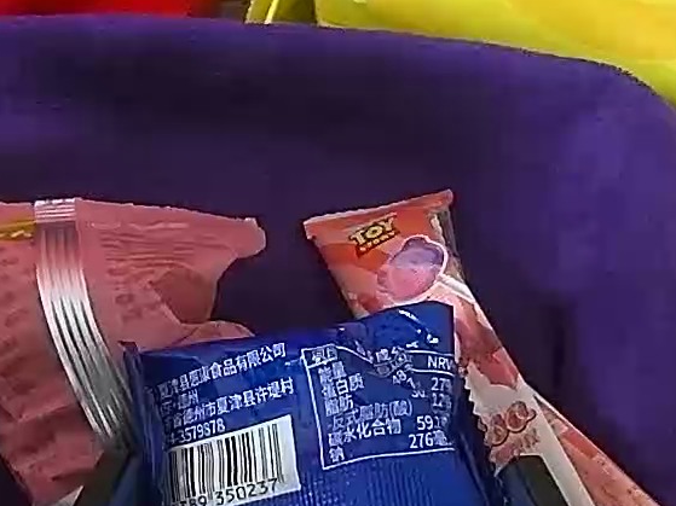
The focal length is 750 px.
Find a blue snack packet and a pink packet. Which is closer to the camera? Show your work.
Blue snack packet: at (323, 447), depth ≈ 10.4 cm
Pink packet: at (156, 267), depth ≈ 13.6 cm
Compare the depths: 10.4 < 13.6
Closer to the camera: blue snack packet
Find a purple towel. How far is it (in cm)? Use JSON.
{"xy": [593, 202], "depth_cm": 17.2}
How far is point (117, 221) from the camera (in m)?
0.151
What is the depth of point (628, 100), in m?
0.173
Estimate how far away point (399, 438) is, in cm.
10.5
